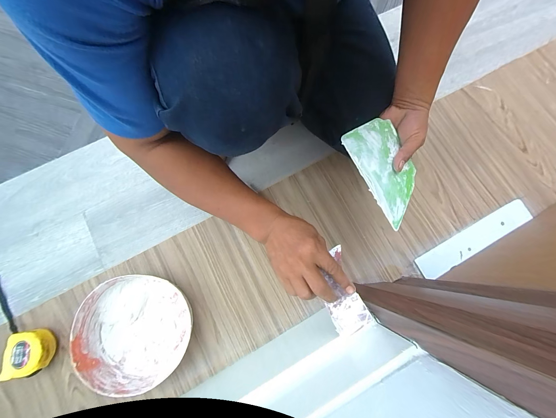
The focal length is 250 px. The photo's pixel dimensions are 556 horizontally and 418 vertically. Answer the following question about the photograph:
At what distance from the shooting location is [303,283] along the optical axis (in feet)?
1.068

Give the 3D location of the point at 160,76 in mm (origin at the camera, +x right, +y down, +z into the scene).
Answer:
(-113, -127, 235)

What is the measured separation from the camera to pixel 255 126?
240 millimetres

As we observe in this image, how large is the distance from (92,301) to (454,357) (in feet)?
1.885

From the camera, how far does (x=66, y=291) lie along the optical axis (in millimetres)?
522

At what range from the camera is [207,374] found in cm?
50.0

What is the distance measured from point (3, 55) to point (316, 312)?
1.048 meters

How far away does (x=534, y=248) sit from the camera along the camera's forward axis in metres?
0.444

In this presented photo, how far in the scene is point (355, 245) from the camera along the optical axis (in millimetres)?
565

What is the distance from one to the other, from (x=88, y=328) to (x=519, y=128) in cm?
109.1

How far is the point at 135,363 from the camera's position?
497 millimetres

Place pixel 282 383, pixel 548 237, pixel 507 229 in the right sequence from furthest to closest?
pixel 507 229, pixel 548 237, pixel 282 383

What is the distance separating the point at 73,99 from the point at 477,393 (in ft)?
2.969

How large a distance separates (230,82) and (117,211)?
1.626 feet

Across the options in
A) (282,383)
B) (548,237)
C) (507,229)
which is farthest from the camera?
(507,229)

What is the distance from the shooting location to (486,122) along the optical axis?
0.638 metres

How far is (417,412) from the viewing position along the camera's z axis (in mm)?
195

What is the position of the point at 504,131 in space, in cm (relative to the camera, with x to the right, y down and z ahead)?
(58.1, -19.8, 63.2)

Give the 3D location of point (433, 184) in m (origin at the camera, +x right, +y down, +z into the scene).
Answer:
(0.378, -0.060, 0.598)

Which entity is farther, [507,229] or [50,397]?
[507,229]

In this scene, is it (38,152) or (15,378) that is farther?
(38,152)

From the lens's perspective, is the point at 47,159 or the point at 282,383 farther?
the point at 47,159

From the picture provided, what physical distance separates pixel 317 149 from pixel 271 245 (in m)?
0.331
